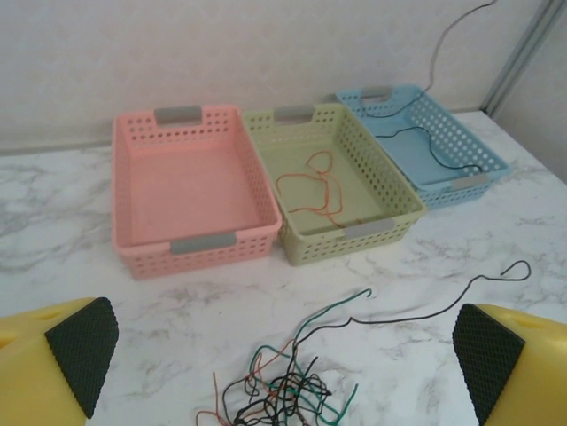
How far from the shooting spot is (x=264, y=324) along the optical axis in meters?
0.447

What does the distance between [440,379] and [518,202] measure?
418 mm

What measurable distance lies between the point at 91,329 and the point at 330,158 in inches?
24.57

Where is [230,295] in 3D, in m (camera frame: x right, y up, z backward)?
(-0.069, -0.112, -0.469)

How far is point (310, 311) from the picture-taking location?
46.6cm

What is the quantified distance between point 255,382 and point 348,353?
12.1cm

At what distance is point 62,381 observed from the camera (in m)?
0.076

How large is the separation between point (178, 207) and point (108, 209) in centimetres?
10.8

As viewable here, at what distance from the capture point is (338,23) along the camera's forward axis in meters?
0.629

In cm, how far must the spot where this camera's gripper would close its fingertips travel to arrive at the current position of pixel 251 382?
34.9

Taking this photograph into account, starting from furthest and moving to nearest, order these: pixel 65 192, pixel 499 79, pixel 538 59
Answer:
pixel 499 79
pixel 538 59
pixel 65 192

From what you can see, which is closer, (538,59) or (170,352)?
(170,352)

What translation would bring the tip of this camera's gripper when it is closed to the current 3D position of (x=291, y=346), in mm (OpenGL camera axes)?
(11, -138, -336)

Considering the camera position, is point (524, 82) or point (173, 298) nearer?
point (173, 298)

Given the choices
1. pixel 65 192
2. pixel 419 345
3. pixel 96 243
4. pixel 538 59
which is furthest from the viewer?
pixel 538 59

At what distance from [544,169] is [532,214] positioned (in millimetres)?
168

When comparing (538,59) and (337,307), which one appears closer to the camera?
(337,307)

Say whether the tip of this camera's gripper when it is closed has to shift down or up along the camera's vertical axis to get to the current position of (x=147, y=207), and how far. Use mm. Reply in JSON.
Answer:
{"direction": "up", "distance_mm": 38}

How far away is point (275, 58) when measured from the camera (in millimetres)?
643

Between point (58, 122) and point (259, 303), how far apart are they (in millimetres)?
489

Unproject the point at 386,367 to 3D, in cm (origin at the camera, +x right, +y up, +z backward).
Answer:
(13.0, -19.3, -42.6)

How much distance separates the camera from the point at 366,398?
401 mm

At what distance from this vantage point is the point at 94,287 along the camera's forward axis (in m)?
0.453

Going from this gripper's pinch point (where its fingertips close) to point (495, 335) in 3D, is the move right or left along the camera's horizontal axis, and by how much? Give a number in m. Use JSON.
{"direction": "right", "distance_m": 0.048}

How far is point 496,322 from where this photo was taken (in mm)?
78

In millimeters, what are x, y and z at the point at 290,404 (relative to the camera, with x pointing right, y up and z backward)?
(9, -216, -387)

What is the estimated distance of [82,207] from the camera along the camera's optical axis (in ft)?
1.765
